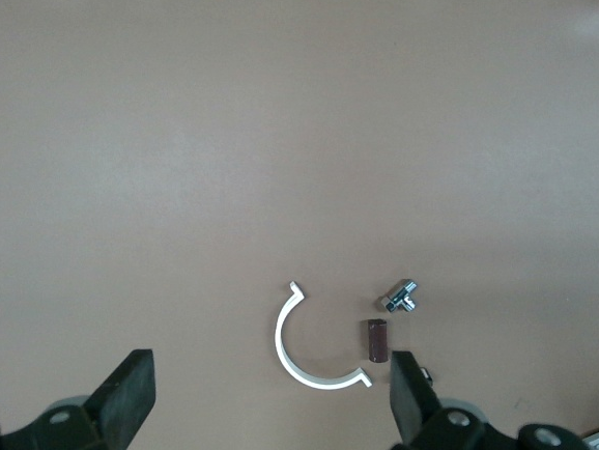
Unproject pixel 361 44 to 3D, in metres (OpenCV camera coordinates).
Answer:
(0.095, -0.280, 0.618)

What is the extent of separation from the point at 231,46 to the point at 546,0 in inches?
19.37

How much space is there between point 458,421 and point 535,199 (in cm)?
62.6

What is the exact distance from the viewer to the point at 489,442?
101mm

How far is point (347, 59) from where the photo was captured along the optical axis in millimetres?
620

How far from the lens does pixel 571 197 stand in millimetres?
629

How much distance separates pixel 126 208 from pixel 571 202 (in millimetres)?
701

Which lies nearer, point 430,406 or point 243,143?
point 430,406

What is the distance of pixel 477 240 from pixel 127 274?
0.556m

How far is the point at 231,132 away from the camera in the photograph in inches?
24.64

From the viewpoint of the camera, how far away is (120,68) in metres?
0.622

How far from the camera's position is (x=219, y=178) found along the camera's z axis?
2.065 ft

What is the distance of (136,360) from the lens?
0.455 feet

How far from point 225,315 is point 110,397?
1.755 feet

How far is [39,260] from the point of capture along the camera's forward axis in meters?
0.636

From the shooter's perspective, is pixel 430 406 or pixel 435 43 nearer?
pixel 430 406

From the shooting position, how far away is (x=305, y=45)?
0.619 m

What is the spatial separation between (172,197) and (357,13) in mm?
405

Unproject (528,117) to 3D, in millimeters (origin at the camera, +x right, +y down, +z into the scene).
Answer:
(357, -168, 623)

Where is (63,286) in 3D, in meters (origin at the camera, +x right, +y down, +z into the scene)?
(-0.378, 0.099, 0.638)
